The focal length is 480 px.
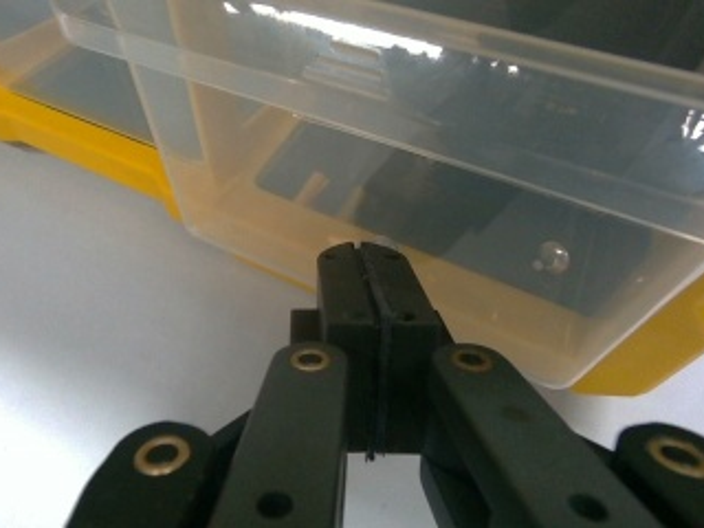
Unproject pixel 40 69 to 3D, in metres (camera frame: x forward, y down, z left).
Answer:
(0.168, -0.073, 0.116)

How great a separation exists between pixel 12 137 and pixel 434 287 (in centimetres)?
18.4

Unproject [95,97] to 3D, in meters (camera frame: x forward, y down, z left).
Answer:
(0.165, -0.060, 0.092)

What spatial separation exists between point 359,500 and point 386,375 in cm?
6.3

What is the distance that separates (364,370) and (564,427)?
0.104ft

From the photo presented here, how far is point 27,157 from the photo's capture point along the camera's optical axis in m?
0.197

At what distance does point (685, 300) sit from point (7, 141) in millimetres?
251

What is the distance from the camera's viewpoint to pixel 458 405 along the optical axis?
6.5 centimetres

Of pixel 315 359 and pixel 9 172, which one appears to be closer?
pixel 315 359

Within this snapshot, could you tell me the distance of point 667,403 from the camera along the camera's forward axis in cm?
14.8

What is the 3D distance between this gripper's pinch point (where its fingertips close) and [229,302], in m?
0.063

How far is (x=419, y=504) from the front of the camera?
12.6 cm

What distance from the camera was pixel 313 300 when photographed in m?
0.161

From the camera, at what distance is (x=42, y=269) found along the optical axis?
0.164 metres

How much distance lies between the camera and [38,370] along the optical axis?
14.2 cm

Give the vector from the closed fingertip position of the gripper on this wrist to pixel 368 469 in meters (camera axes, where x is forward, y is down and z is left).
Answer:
(0.016, 0.049, -0.005)

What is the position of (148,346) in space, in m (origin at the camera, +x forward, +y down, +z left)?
(0.149, 0.027, 0.065)

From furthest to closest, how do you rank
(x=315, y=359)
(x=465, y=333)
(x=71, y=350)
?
(x=71, y=350)
(x=465, y=333)
(x=315, y=359)

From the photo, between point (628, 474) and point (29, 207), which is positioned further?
point (29, 207)

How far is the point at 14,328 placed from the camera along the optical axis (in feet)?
0.490

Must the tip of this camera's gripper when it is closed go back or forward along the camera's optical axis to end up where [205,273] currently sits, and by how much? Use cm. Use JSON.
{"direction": "forward", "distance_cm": 5.3}

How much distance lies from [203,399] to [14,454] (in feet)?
0.178

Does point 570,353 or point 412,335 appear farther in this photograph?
point 570,353

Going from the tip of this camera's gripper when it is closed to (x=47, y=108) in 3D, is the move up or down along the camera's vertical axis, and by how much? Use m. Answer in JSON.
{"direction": "up", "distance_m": 0.068}

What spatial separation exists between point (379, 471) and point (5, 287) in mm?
141

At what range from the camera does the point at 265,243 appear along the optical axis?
0.489 feet

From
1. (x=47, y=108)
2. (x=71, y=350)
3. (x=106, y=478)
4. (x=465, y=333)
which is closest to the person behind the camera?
(x=106, y=478)
